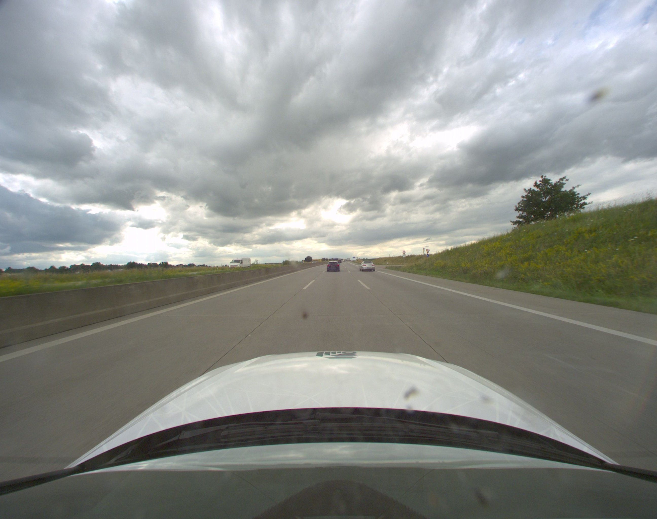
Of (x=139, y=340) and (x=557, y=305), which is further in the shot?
(x=557, y=305)

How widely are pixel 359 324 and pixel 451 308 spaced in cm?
359

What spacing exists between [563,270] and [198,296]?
19.5m

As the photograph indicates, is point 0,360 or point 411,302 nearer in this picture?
point 0,360

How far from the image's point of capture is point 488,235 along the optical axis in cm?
2992

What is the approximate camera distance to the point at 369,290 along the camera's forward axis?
1254cm

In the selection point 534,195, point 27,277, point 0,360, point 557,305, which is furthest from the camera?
point 534,195

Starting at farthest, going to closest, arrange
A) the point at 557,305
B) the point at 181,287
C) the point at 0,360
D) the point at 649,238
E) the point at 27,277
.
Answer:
the point at 649,238, the point at 181,287, the point at 557,305, the point at 27,277, the point at 0,360

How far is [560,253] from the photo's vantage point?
632 inches

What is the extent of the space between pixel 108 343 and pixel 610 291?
17277 mm

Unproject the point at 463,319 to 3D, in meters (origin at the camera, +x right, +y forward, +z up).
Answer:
(3.25, 6.11, -1.52)

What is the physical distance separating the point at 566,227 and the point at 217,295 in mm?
24597

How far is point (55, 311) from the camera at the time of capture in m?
5.48

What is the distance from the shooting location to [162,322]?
630cm

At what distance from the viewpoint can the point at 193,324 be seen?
607cm

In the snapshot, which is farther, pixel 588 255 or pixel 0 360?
pixel 588 255

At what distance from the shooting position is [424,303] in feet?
27.8

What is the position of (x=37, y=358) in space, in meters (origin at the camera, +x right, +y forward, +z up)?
(-4.82, 4.01, -1.62)

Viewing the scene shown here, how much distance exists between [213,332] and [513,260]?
69.9 ft

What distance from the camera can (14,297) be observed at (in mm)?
4860

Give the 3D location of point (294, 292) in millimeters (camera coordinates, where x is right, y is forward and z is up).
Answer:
(-1908, 12238, -1670)

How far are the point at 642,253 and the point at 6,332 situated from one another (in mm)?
21591

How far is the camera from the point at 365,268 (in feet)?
102
